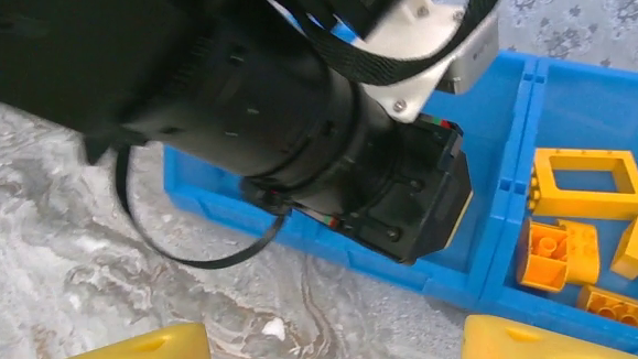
The blue tray located at [490, 112] left of the gripper? True or false? Answer: false
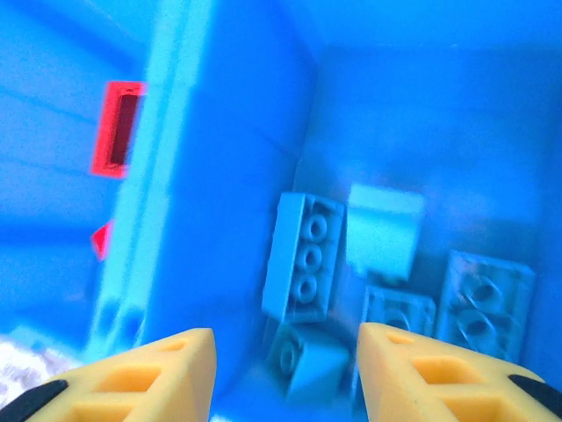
The light blue plastic brick located at [307, 233] left of the gripper? True or false? Answer: false
